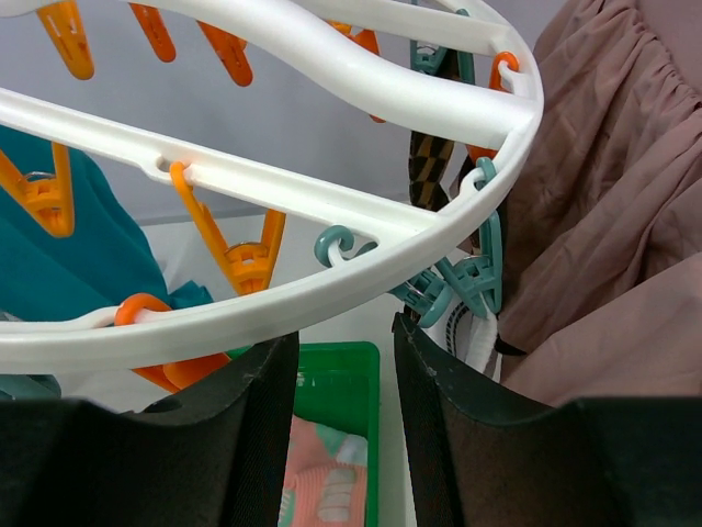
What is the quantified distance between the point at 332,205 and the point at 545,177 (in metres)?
0.183

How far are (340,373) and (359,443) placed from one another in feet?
0.332

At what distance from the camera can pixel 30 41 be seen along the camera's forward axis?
0.582 m

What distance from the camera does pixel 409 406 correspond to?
0.108m

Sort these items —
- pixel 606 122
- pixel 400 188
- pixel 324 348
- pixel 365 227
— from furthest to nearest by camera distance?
pixel 400 188 → pixel 324 348 → pixel 606 122 → pixel 365 227

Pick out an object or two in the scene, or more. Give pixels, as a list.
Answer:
- teal clip [444,288]

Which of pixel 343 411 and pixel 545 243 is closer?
pixel 545 243

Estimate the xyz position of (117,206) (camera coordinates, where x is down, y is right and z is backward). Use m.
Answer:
(-0.076, -0.305, -0.561)

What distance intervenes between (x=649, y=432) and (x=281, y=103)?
67.7 centimetres

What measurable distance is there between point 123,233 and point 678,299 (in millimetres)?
601

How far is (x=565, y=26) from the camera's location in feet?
0.832

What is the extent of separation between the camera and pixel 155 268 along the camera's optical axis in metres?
0.627

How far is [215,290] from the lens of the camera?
697 mm

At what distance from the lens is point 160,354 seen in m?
0.105

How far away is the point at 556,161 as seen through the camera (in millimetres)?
248

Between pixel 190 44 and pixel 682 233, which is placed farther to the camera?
pixel 190 44

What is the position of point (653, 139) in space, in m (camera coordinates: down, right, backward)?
(-0.051, 0.124, -0.173)

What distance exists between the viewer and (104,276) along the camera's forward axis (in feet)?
1.761
